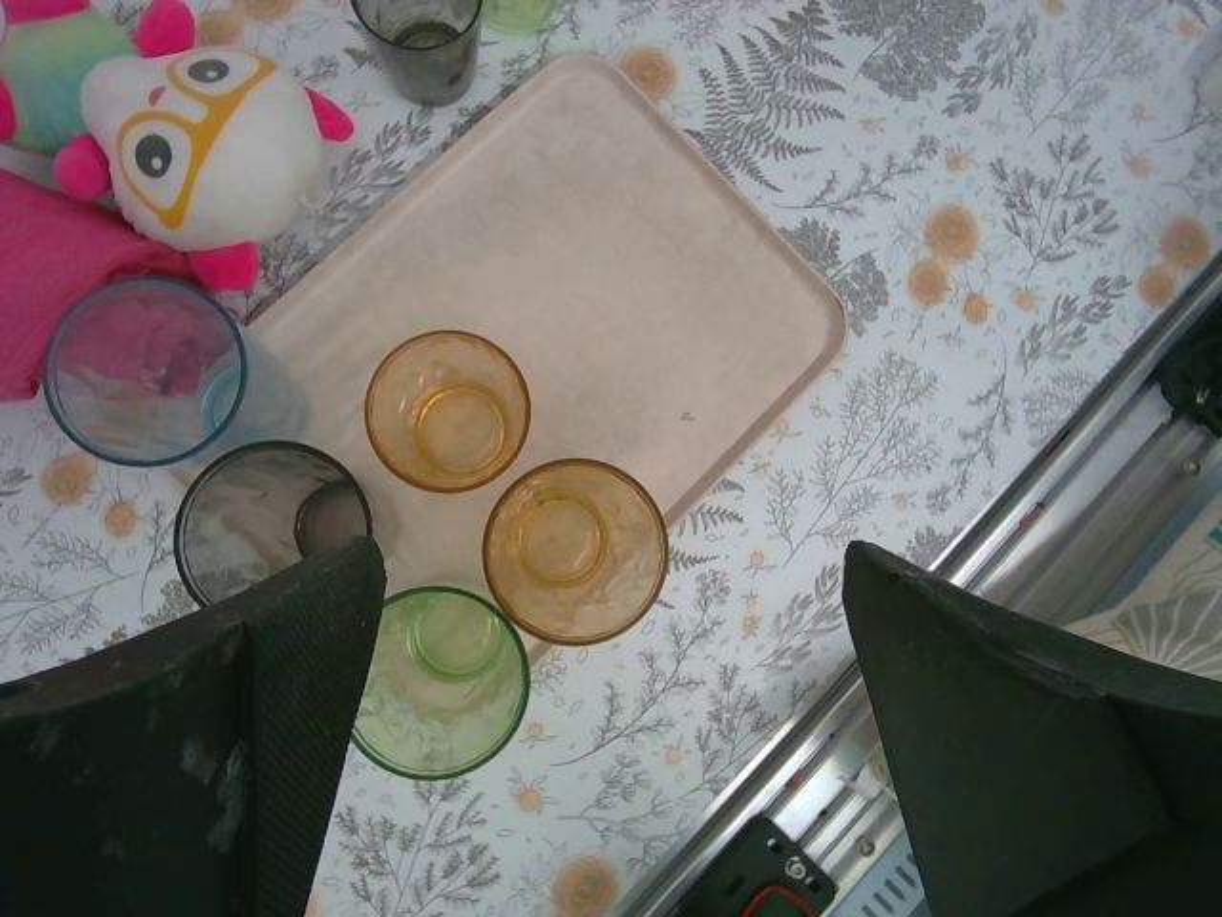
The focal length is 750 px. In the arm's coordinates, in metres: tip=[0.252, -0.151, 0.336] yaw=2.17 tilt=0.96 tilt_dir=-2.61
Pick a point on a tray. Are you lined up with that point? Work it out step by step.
Tray: at (575, 234)
Going straight down, the gripper lands at: (563, 536)
Error right in the image ≈ 0.006 m
Error up in the image ≈ 0.195 m
Image right, in the arm's axes = (cos(yaw), sin(yaw)) = (cos(2.17), sin(2.17)) = (-0.564, 0.826)
Image up, in the arm's axes = (-sin(yaw), cos(yaw)) = (-0.826, -0.564)
Move = error right · image right + error up · image up = 0.006 · (-0.564, 0.826) + 0.195 · (-0.826, -0.564) = (-0.164, -0.105) m
Target = tip + move = (0.252, -0.151) + (-0.164, -0.105) = (0.088, -0.256) m
Length of the move = √((-0.164)² + (-0.105)²) = 0.195 m
Lined up (within 0.02 m)? 0.195 ≥ 0.02, so no
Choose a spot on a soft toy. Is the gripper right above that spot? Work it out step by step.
Soft toy: at (205, 138)
Going straight down, the gripper lands at: (563, 536)
Error right in the image ≈ -0.191 m
Error up in the image ≈ 0.207 m
Image right, in the arm's axes = (cos(yaw), sin(yaw)) = (cos(2.17), sin(2.17)) = (-0.564, 0.826)
Image up, in the arm's axes = (-sin(yaw), cos(yaw)) = (-0.826, -0.564)
Move = error right · image right + error up · image up = -0.191 · (-0.564, 0.826) + 0.207 · (-0.826, -0.564) = (-0.063, -0.275) m
Target = tip + move = (0.252, -0.151) + (-0.063, -0.275) = (0.189, -0.426) m
Length of the move = √((-0.063)² + (-0.275)²) = 0.282 m
Lined up (within 0.02 m)? 0.282 ≥ 0.02, so no
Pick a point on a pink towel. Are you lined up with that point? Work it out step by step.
Pink towel: at (65, 247)
Going straight down, the gripper lands at: (563, 536)
Error right in the image ≈ -0.267 m
Error up in the image ≈ 0.152 m
Image right, in the arm's axes = (cos(yaw), sin(yaw)) = (cos(2.17), sin(2.17)) = (-0.564, 0.826)
Image up, in the arm's axes = (-sin(yaw), cos(yaw)) = (-0.826, -0.564)
Move = error right · image right + error up · image up = -0.267 · (-0.564, 0.826) + 0.152 · (-0.826, -0.564) = (0.025, -0.306) m
Target = tip + move = (0.252, -0.151) + (0.025, -0.306) = (0.277, -0.457) m
Length of the move = √(0.025² + (-0.306)²) = 0.307 m
Lined up (within 0.02 m)? 0.307 ≥ 0.02, so no
